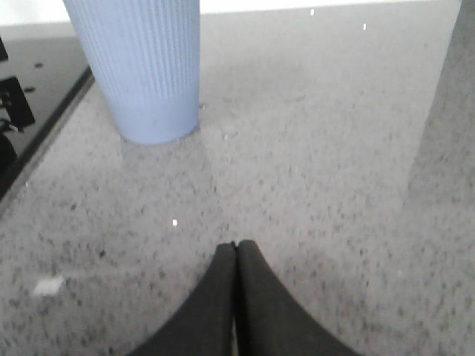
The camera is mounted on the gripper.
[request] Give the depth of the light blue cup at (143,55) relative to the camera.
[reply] around 19.9 centimetres
